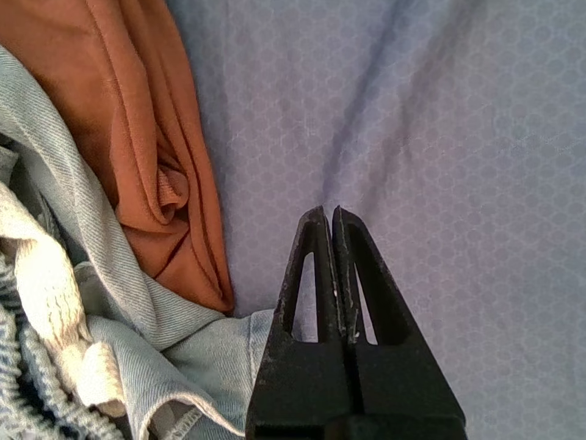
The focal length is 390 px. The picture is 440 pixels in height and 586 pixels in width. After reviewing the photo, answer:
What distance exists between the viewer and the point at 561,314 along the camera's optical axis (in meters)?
0.200

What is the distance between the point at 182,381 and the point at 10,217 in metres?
0.097

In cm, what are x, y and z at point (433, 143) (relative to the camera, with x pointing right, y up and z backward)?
(6.8, 3.7, -19.1)

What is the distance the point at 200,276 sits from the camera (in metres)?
0.207

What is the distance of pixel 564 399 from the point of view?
0.678 feet

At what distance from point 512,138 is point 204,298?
174 mm

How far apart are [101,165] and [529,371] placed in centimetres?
24.3

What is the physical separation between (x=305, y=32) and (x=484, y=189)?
11.5 centimetres

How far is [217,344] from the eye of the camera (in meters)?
0.190

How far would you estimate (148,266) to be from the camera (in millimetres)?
199

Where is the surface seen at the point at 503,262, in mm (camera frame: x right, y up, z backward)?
(108, -22, -200)

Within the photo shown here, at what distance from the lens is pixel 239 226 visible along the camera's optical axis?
0.214 m

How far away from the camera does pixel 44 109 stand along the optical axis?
0.544 ft

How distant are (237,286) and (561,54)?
0.195m

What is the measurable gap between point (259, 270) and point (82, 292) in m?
0.087

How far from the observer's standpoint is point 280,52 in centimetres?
18.8

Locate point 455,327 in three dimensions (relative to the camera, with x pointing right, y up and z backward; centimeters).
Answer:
(8.8, -5.9, -21.2)

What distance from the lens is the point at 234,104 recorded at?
0.652ft
